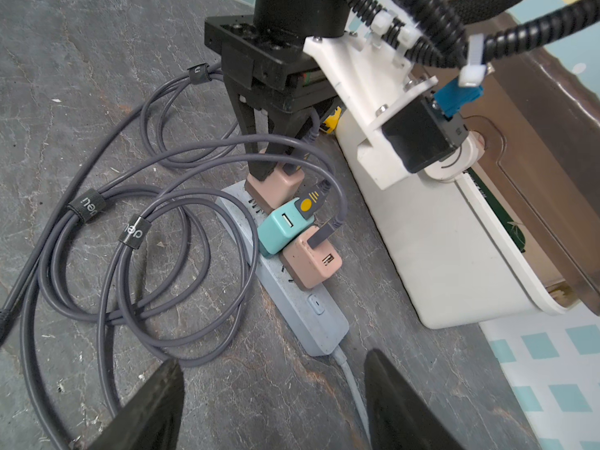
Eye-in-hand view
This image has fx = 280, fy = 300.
Question: What's the z-distance of the pink adapter at pixel (x=310, y=259) from the camera? Report lengths in centimetres.
Answer: 22.9

Question: The grey power strip at pixel (x=302, y=309) is it farther from camera than the spot at (x=91, y=348)? Answer yes or no.
Answer: Yes

Question: How much distance separates the camera from the teal adapter at pixel (x=279, y=229)? Report lengths in centimetres.
Answer: 22.5

Question: Depth-wise, which is further back, the spot at (x=8, y=128) or the spot at (x=31, y=413)?
Answer: spot at (x=8, y=128)

Question: farther from camera: the spot at (x=374, y=259) or the spot at (x=243, y=113)?
Answer: spot at (x=374, y=259)

